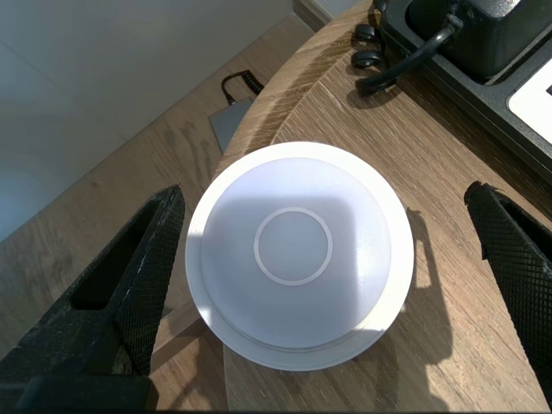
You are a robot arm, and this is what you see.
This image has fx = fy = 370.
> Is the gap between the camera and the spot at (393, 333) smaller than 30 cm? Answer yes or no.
yes
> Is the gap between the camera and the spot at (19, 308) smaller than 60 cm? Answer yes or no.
no
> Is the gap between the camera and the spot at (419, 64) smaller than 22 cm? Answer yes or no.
yes
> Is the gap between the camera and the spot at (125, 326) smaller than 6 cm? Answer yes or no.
no
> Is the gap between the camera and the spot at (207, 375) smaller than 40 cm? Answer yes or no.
yes
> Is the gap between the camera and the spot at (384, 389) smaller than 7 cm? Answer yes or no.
no
